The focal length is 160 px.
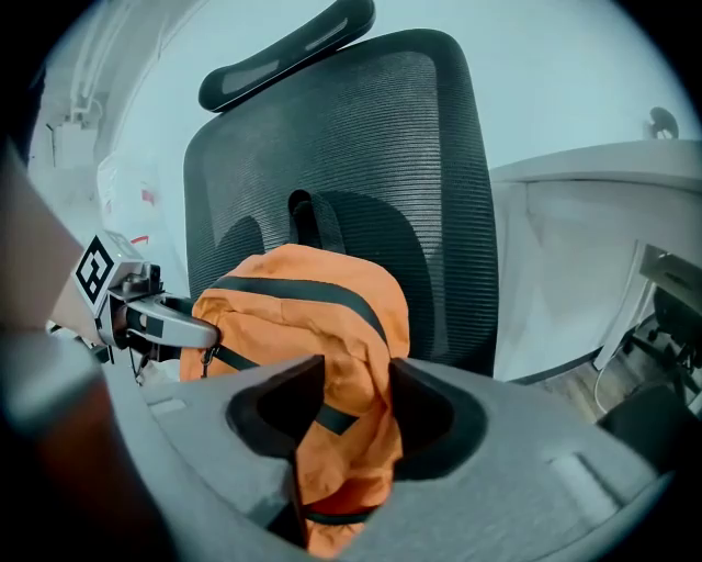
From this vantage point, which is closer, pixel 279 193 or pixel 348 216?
pixel 348 216

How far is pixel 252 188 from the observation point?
0.204 m

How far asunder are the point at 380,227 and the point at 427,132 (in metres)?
0.119

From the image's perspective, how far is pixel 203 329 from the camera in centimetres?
13.1

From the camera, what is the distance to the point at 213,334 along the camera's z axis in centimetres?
13.6

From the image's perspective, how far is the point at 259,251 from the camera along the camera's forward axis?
0.663ft

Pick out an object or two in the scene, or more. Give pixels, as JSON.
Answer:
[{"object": "headrest", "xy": [286, 49]}, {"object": "bag", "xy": [295, 317]}]

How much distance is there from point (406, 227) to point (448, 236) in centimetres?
4.0

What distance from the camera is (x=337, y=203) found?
168mm

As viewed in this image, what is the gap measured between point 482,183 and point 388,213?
98 millimetres

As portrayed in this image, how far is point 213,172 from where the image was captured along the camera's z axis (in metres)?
0.240

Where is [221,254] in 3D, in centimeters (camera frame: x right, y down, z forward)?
(-21.9, -3.5, 23.0)

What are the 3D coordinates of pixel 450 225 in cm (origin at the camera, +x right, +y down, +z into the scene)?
(9.0, -4.6, 13.8)

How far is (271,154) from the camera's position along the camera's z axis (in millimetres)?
192

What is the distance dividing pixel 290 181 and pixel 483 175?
215mm

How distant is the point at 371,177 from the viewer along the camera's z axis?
15.6 centimetres
